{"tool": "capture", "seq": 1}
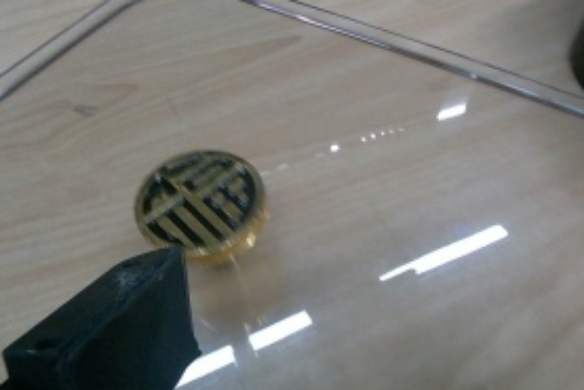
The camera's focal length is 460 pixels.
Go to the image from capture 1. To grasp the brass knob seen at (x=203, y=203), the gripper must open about 33 millimeters.
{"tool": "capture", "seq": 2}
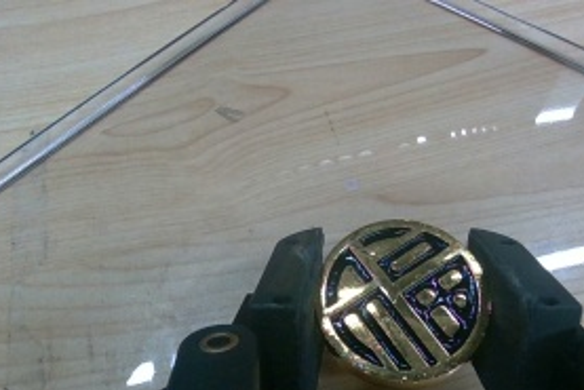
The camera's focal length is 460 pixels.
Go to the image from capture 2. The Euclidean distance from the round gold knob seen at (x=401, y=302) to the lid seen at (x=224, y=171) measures 89 millimeters.
